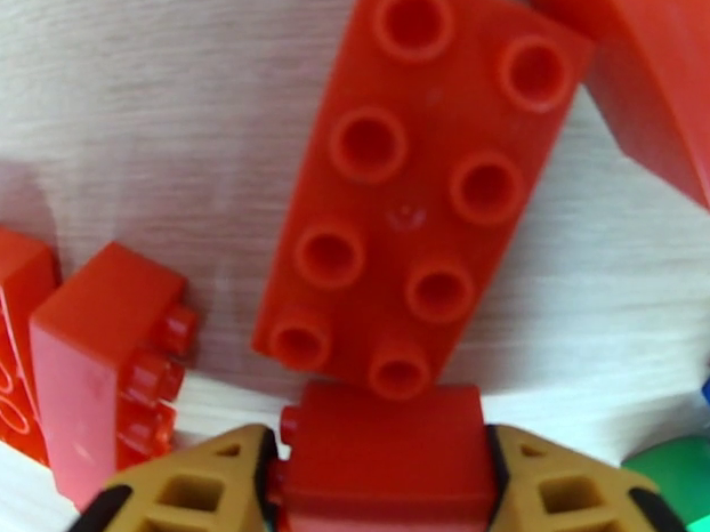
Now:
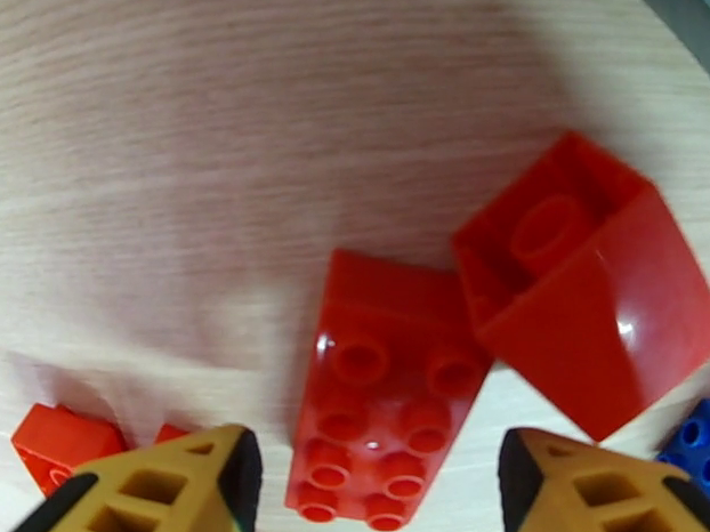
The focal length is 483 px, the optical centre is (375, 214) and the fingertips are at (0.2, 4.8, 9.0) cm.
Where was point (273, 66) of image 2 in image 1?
out of view
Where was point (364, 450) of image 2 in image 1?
[390, 217]
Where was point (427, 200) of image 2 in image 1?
out of view
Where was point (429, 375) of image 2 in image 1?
[504, 61]
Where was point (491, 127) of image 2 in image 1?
out of view
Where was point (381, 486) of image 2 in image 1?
[406, 290]
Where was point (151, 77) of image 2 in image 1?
out of view
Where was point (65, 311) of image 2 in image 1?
[35, 72]
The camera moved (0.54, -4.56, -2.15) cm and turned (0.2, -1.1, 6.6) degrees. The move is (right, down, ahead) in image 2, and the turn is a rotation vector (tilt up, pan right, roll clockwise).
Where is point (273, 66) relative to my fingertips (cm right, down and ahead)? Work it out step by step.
Same point in image 1: out of view, so can't triangulate
Depth: about 7.9 cm
Right of the camera: about -1.8 cm
Down from the camera: about -2.6 cm
Offset = (right, down, depth) - fingertips = (-1.8, -2.6, 7.9) - (0.2, 4.8, 9.0) = (-2.0, -7.4, -1.1) cm
Between the fingers? no
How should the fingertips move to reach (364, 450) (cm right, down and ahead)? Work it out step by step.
Same point in image 1: (390, 217)
Lens distortion: too large to triangulate
Depth: about 8.6 cm
Right of the camera: about -0.2 cm
Down from the camera: about 4.6 cm
Offset = (right, down, depth) - fingertips = (-0.2, 4.6, 8.6) - (0.2, 4.8, 9.0) = (-0.4, -0.2, -0.4) cm
Between the fingers? yes
